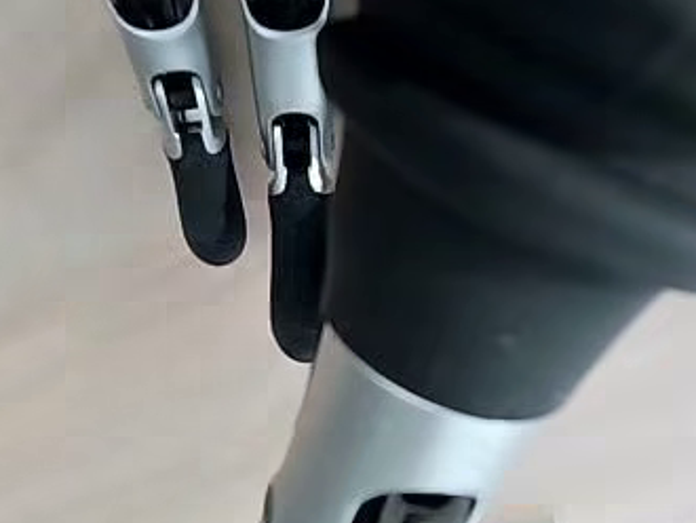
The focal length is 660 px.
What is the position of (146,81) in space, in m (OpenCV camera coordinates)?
(-0.044, -0.039, 0.149)

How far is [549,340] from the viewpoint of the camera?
2.55 inches

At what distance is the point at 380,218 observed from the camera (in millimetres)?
66

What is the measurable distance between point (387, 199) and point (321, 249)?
0.314ft

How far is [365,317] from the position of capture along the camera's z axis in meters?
0.070

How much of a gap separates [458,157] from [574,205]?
0.011 meters

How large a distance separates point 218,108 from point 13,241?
0.081 meters

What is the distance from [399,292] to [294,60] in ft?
0.298

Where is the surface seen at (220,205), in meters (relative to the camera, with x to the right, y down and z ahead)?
(-0.033, -0.014, 0.172)

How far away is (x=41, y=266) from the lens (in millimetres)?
200

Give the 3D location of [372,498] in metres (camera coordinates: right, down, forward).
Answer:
(0.003, 0.028, 0.076)

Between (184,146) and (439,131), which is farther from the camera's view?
(184,146)

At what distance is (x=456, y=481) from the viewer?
0.074 meters

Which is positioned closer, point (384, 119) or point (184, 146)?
point (384, 119)

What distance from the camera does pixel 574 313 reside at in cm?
6.3

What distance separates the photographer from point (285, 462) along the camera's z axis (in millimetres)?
87

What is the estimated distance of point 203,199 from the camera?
168 millimetres

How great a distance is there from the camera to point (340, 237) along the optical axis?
0.071 metres

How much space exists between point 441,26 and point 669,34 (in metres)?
0.017
